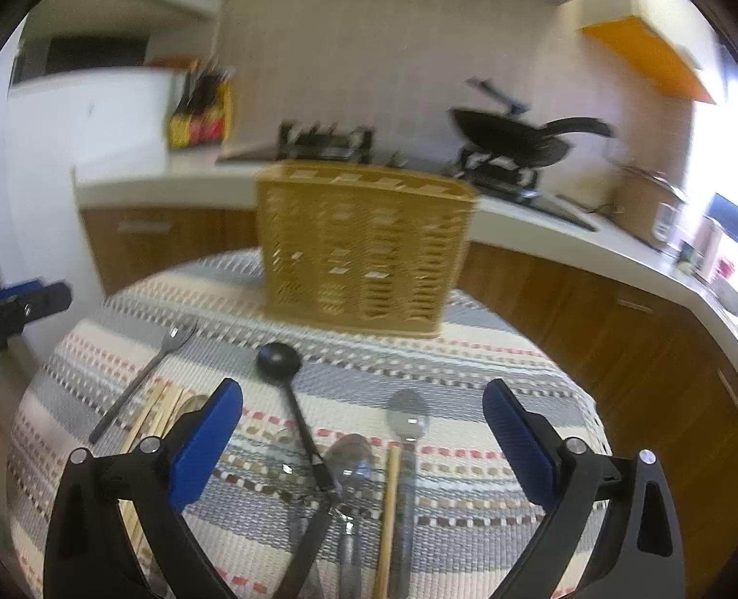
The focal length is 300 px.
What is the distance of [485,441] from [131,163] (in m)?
0.895

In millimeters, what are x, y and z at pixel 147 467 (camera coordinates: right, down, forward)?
(-58, 44, 52)

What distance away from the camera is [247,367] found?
0.830 ft

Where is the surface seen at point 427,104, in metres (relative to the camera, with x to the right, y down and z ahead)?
(0.184, -0.604, 0.764)

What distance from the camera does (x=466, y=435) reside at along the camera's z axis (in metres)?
0.218

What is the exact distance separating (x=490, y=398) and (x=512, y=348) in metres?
0.242

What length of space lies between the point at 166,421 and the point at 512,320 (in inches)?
20.16

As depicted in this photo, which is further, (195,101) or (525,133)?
(195,101)

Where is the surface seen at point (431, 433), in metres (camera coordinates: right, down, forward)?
(0.050, 0.107, 0.218)

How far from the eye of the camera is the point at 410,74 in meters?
0.713

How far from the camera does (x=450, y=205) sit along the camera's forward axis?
0.215m

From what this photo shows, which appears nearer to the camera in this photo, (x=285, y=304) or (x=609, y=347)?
(x=285, y=304)

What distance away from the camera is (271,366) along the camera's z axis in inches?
9.57

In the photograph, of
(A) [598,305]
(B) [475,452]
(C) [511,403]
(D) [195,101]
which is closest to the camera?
(C) [511,403]

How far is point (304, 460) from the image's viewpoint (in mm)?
187

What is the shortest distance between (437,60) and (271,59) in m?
0.527

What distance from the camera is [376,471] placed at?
188 millimetres

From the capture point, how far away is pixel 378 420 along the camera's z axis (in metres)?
0.225

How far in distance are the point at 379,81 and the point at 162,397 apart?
0.947 meters

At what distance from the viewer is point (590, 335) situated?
1.586 feet

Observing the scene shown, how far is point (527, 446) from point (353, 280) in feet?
0.650

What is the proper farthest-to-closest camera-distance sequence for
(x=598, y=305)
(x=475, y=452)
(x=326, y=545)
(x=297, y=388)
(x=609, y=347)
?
(x=609, y=347)
(x=598, y=305)
(x=297, y=388)
(x=475, y=452)
(x=326, y=545)

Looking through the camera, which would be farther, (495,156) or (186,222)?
(495,156)
